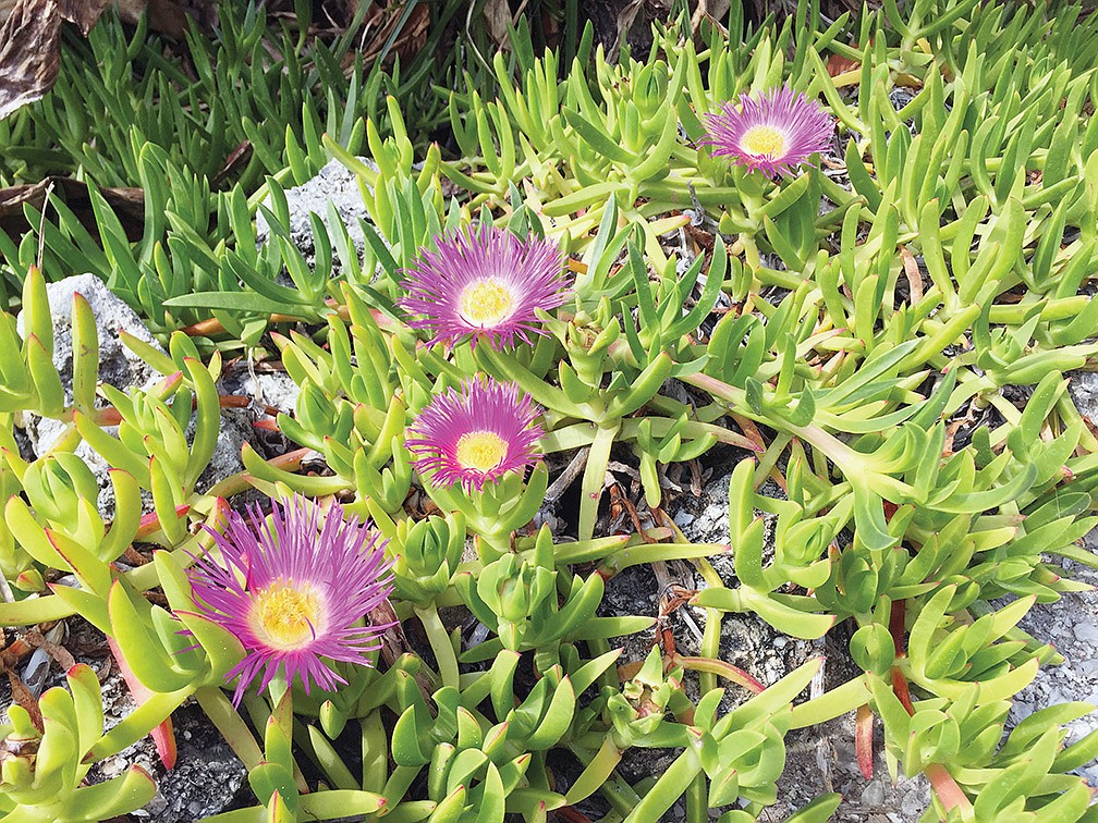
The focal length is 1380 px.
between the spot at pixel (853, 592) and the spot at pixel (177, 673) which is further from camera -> spot at pixel (853, 592)
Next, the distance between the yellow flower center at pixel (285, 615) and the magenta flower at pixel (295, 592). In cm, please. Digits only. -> 1.0
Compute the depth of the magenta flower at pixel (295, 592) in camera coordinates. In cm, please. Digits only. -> 57.7
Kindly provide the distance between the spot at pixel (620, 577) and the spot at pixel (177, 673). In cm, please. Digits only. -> 23.1
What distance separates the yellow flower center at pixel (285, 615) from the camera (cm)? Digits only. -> 57.4
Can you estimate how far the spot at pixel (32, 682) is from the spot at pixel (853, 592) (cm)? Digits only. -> 37.4
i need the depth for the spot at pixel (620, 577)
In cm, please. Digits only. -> 68.9
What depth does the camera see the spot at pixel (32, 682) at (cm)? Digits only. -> 61.3
